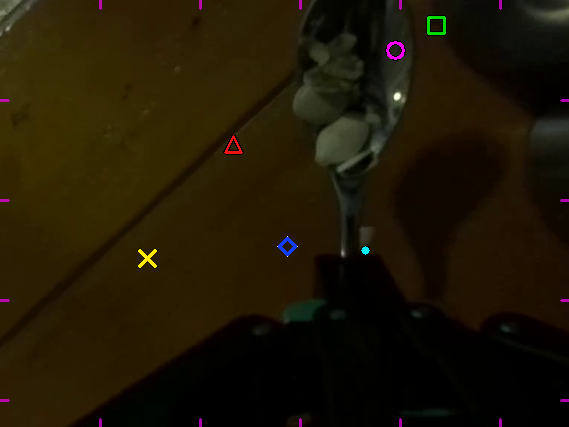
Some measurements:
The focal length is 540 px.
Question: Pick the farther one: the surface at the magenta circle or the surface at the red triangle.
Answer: the surface at the red triangle

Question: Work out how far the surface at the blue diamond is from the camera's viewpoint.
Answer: 20.4 centimetres

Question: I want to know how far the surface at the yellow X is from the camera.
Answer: 19.9 centimetres

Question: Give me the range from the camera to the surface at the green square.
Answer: 20.3 centimetres

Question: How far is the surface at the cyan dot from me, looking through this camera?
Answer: 20.7 centimetres

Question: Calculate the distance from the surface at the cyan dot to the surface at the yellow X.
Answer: 8.2 centimetres

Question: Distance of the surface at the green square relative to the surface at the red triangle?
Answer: 8.6 centimetres

